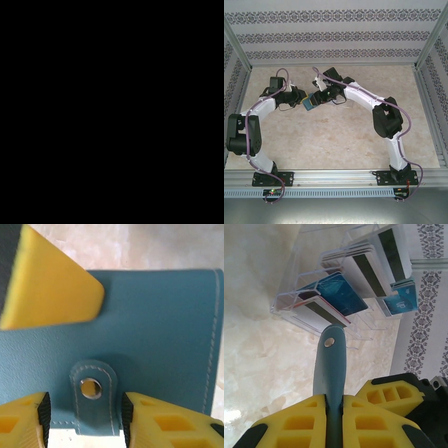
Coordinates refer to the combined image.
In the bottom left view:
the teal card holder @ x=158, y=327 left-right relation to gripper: right
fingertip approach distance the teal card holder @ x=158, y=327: 0.006 m
